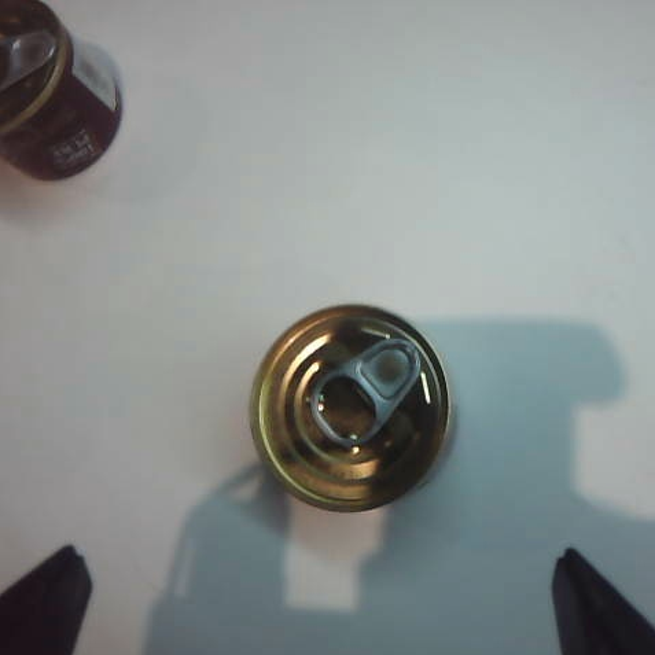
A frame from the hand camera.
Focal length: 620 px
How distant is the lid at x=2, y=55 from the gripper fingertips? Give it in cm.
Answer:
22.1 centimeters
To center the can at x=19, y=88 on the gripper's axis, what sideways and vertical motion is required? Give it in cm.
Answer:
left: 11.8 centimeters, up: 3.9 centimeters
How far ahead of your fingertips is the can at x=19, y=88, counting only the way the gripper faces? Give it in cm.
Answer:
16.2 centimeters
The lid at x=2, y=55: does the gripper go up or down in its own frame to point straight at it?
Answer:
up
